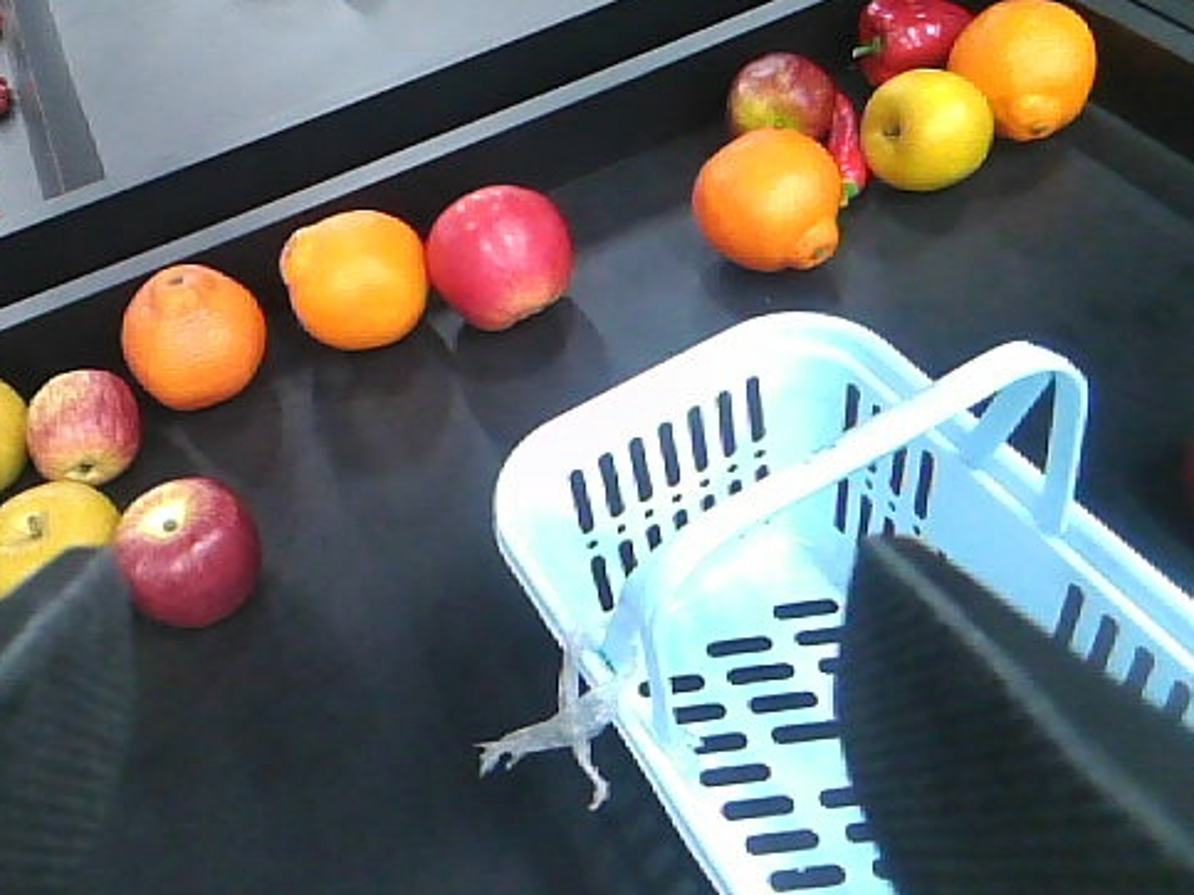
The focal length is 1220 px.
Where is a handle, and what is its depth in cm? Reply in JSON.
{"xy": [1009, 374], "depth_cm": 40.2}
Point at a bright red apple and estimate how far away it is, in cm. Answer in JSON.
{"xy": [500, 246], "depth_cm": 76.0}
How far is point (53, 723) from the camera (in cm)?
9.8
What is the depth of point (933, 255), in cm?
79.6
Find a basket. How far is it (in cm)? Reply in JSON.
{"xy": [653, 572], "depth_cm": 38.9}
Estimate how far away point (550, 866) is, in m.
0.56
